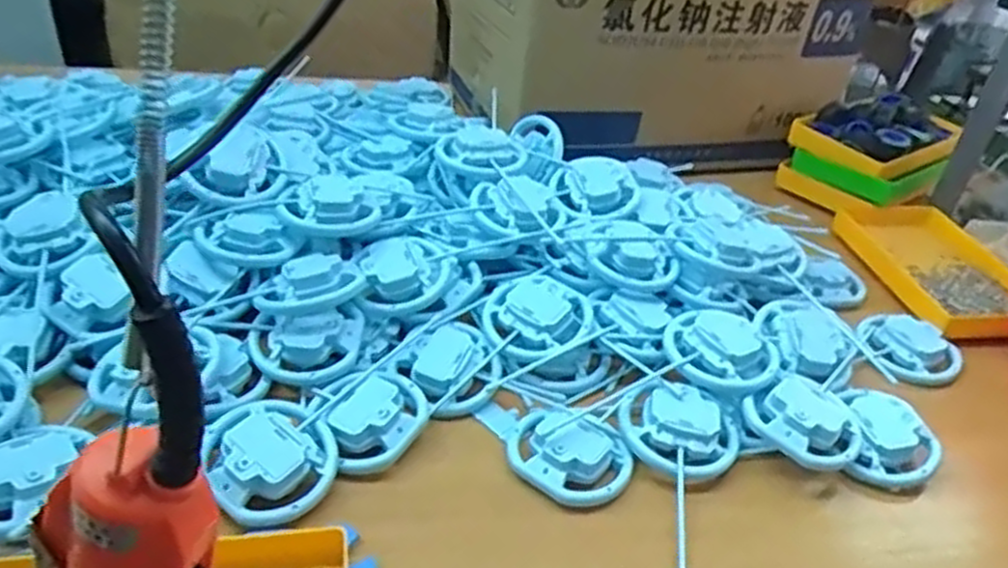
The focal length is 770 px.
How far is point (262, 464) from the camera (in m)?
0.574
